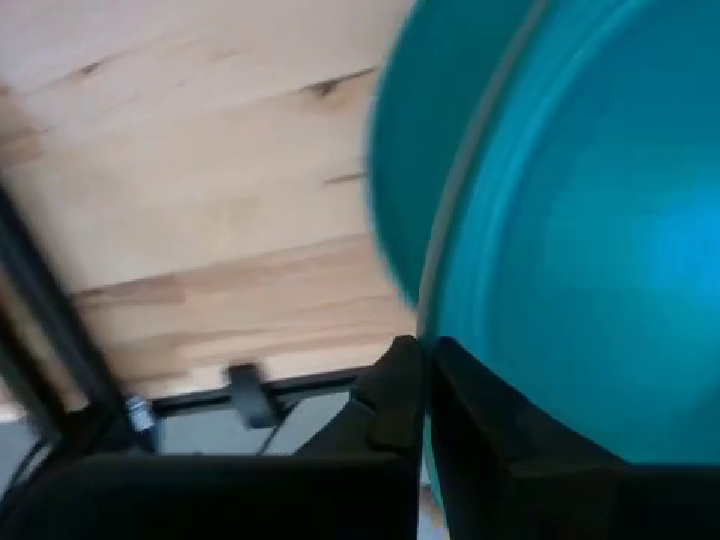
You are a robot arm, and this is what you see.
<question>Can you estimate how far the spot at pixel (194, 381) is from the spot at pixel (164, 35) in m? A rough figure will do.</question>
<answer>Approximately 0.23 metres.</answer>
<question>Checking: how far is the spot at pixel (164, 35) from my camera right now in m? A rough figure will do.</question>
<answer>Approximately 0.25 metres.</answer>
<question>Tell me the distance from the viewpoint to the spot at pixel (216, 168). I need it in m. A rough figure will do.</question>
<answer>Approximately 0.28 metres.</answer>
